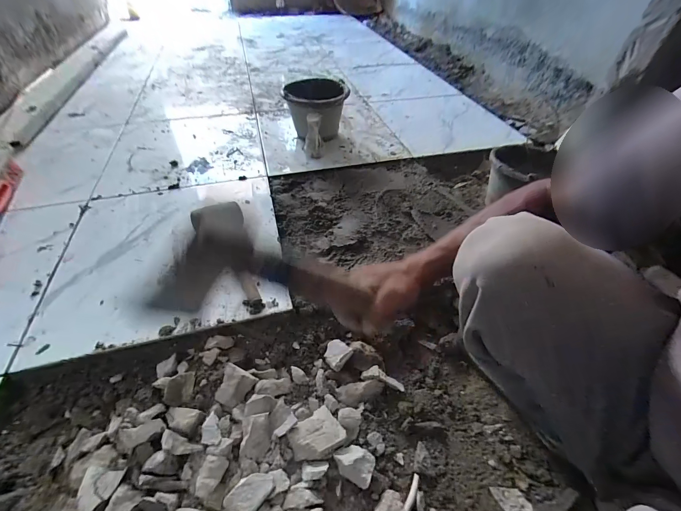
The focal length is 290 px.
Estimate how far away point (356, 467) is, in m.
0.434
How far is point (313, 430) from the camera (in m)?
0.466
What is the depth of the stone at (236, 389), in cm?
51.5
